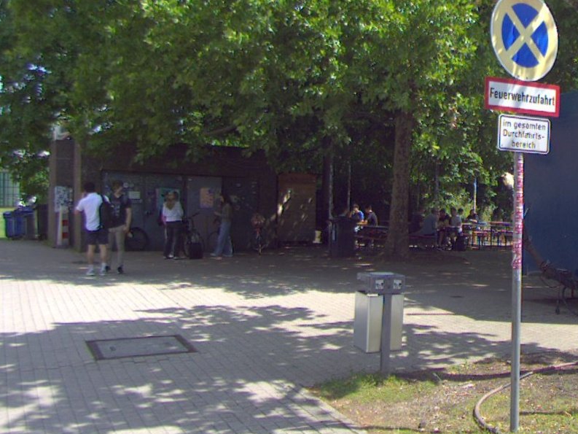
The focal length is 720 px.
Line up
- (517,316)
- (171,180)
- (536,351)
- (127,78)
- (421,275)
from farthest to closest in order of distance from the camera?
(171,180)
(127,78)
(421,275)
(517,316)
(536,351)

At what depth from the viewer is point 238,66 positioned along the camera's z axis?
14620 mm

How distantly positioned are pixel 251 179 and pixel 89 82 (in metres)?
5.51

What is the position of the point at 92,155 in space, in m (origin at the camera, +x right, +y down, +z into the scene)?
(-5.41, -1.66, 22.04)

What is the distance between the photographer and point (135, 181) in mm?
22487

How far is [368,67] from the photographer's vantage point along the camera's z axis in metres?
12.0

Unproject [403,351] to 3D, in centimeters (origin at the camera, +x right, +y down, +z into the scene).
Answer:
(112, 127, 698)

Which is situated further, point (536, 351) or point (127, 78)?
point (127, 78)

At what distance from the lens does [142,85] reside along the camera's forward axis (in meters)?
17.0

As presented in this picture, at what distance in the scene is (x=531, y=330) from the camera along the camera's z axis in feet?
25.1

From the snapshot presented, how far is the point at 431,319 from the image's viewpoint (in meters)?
8.46

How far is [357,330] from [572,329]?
8.13 feet

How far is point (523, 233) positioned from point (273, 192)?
14.6m

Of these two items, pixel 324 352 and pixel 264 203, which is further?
pixel 264 203

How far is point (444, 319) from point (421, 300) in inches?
57.5

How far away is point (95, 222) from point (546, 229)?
27.1 ft

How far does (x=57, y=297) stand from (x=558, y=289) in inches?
278

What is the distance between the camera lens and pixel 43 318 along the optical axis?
8.89 metres

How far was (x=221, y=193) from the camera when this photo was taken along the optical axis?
20.4 meters

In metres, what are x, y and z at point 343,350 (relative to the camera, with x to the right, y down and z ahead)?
(0.54, 1.26, 7.07)

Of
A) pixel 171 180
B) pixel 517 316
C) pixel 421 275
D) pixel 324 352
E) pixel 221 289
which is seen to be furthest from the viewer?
pixel 171 180

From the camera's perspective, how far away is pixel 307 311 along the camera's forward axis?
9.20 meters

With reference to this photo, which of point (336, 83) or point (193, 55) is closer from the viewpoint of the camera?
point (336, 83)
